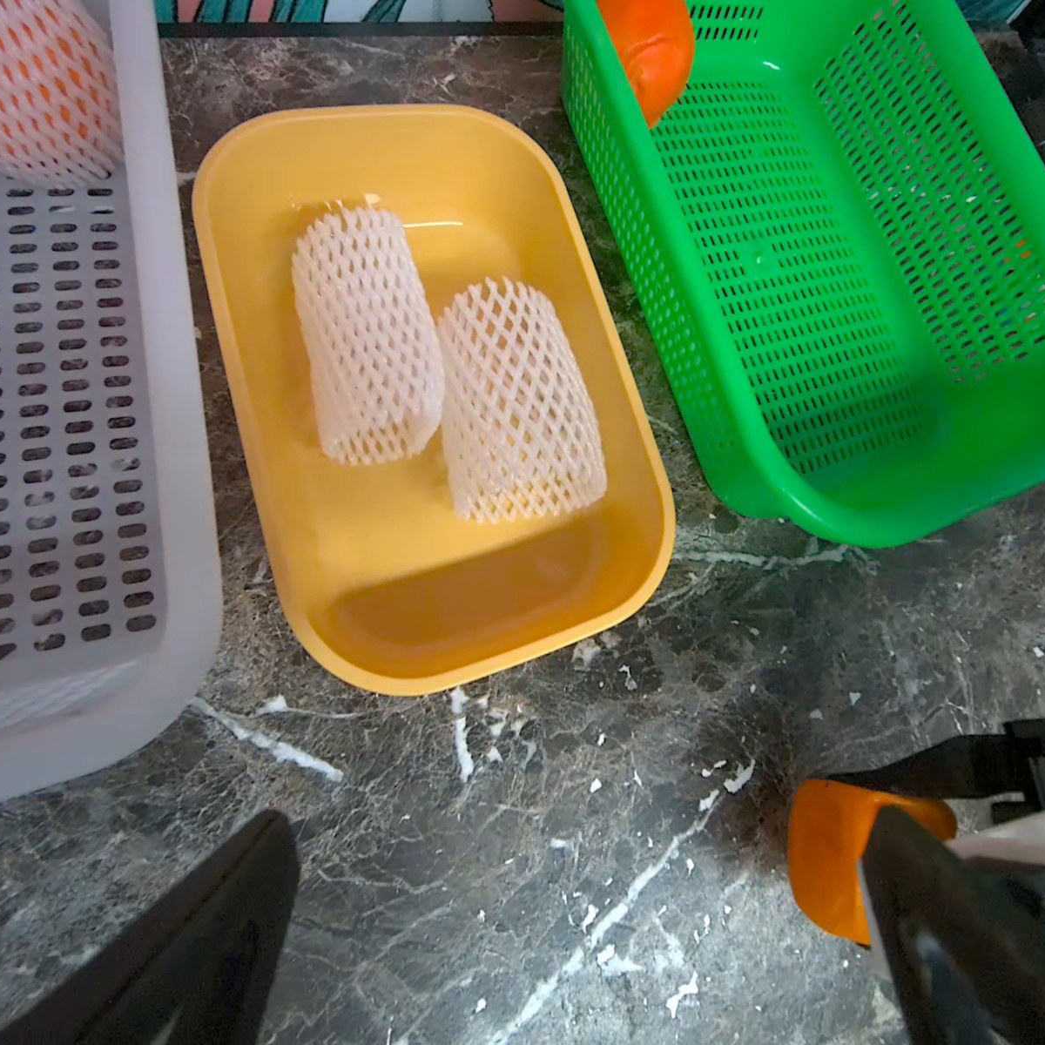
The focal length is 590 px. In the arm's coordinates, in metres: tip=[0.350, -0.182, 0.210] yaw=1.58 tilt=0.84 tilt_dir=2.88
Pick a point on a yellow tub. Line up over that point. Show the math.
Yellow tub: pixel (423, 600)
Where the gripper would land: (454, 761)
Gap right in the picture ~ -0.020 m
Gap up in the picture ~ 0.068 m
Picture right, in the arm's axes = (cos(yaw), sin(yaw)) = (cos(1.58), sin(1.58)) = (-0.009, 1.000)
Picture up, in the arm's axes = (-sin(yaw), cos(yaw)) = (-1.000, -0.009)
Move = gap right * picture right + gap up * picture up = -0.020 * (-0.009, 1.000) + 0.068 * (-1.000, -0.009) = (-0.068, -0.021) m
Goal = tip + move = (0.350, -0.182) + (-0.068, -0.021) = (0.282, -0.203) m
Length of the move = sqrt((-0.068)**2 + (-0.021)**2) = 0.071 m
Lined up to begin with (within 0.02 m)? 0.071 >= 0.02, so no
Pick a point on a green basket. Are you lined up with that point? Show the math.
Green basket: pixel (893, 335)
Where the gripper would land: (454, 761)
Gap right in the picture ~ 0.287 m
Gap up in the picture ~ 0.257 m
Picture right, in the arm's axes = (cos(yaw), sin(yaw)) = (cos(1.58), sin(1.58)) = (-0.009, 1.000)
Picture up, in the arm's axes = (-sin(yaw), cos(yaw)) = (-1.000, -0.009)
Move = gap right * picture right + gap up * picture up = 0.287 * (-0.009, 1.000) + 0.257 * (-1.000, -0.009) = (-0.260, 0.285) m
Goal = tip + move = (0.350, -0.182) + (-0.260, 0.285) = (0.090, 0.103) m
Length of the move = sqrt((-0.260)**2 + 0.285**2) = 0.386 m
Lined up (within 0.02 m)? 0.386 >= 0.02, so no
